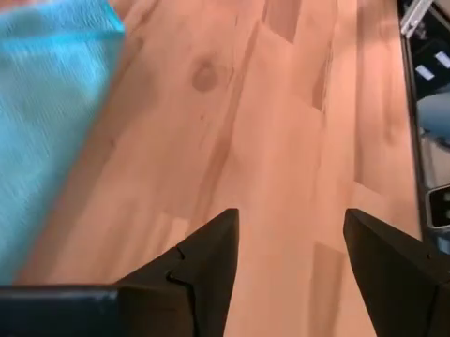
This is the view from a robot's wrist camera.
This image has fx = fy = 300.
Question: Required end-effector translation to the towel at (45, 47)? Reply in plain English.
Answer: Move the gripper 13.4 centimeters left, 6.3 centimeters up and 8.2 centimeters forward.

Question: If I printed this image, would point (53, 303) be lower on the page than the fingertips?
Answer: Yes.

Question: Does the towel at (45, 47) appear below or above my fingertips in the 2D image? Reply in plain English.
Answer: The towel at (45, 47) appears above the fingertips in the 2D image.

